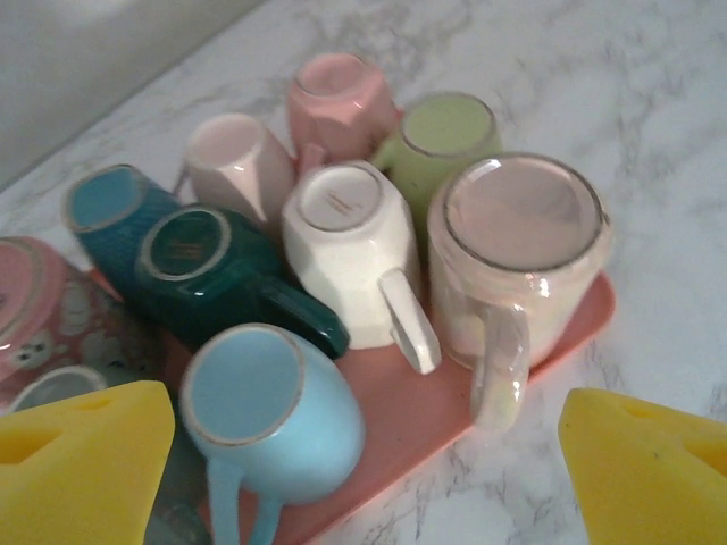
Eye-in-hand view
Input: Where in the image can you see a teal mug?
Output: (108, 204)
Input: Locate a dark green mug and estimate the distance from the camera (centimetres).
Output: (210, 267), 22.1 cm
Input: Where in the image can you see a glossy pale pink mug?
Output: (517, 256)
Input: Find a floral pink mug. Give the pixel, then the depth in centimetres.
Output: (34, 308), 21.9 cm
